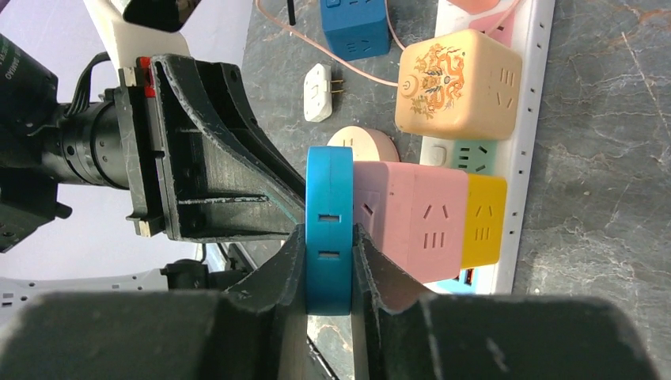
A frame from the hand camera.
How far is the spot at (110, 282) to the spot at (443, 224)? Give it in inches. 18 inches
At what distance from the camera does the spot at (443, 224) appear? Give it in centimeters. 18 centimeters
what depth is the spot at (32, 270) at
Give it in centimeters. 68 centimeters
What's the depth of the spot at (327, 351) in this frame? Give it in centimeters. 43 centimeters
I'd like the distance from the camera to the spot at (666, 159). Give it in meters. 0.19 meters
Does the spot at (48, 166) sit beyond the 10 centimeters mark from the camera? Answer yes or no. yes
